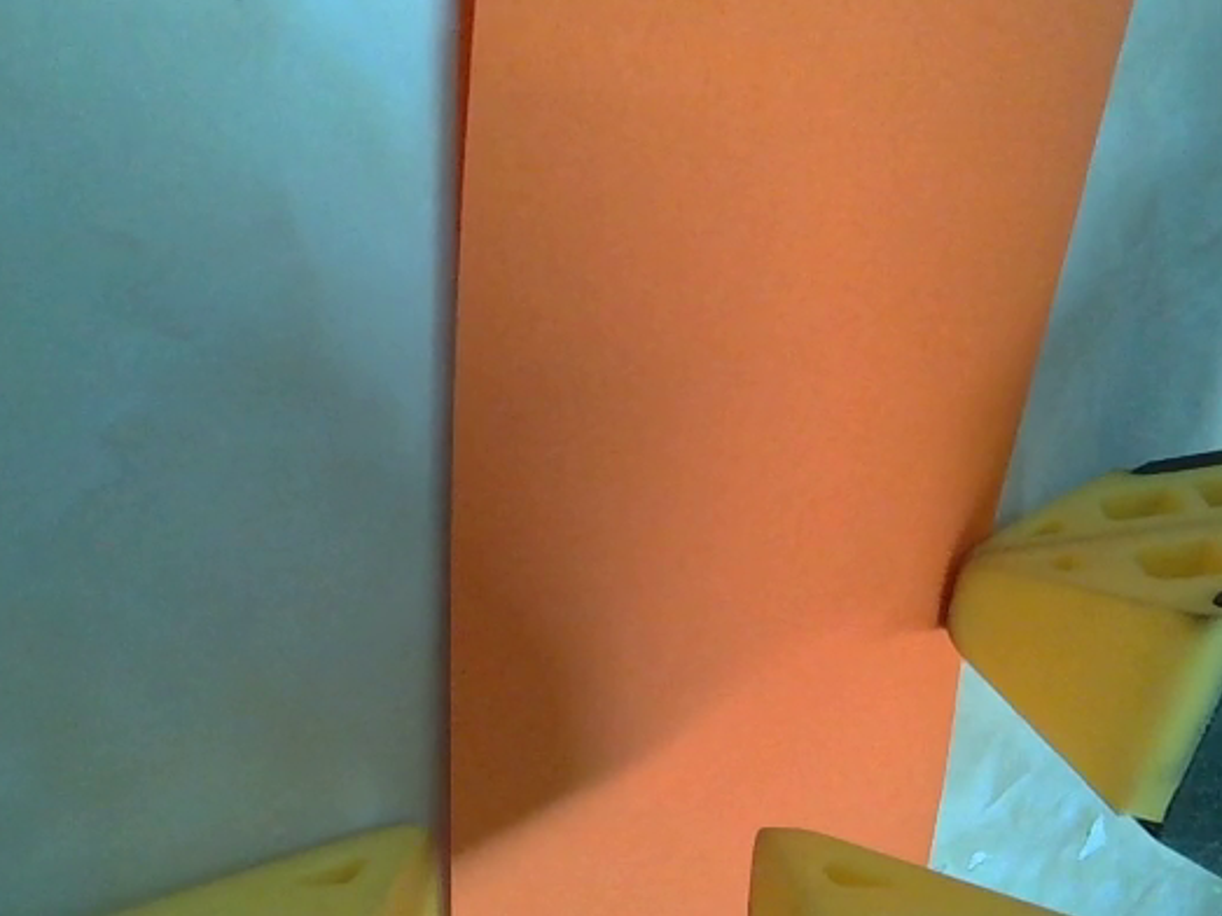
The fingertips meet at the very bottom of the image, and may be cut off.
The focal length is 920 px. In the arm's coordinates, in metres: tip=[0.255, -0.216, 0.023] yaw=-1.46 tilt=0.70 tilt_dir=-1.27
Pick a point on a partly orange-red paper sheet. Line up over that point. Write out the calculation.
Partly orange-red paper sheet: at (774, 199)
Going straight down, the gripper lands at: (534, 824)
Error right in the image ≈ 0.030 m
Error up in the image ≈ 0.065 m
Image right, in the arm's axes = (cos(yaw), sin(yaw)) = (cos(-1.46), sin(-1.46)) = (0.111, -0.994)
Image up, in the arm's axes = (-sin(yaw), cos(yaw)) = (0.994, 0.111)
Move = error right · image right + error up · image up = 0.030 · (0.111, -0.994) + 0.065 · (0.994, 0.111) = (0.068, -0.023) m
New position = tip + move = (0.255, -0.216) + (0.068, -0.023) = (0.323, -0.239) m
Distance to move = √(0.068² + (-0.023)²) = 0.072 m
Lined up already (within 0.02 m)? 0.072 ≥ 0.02, so no
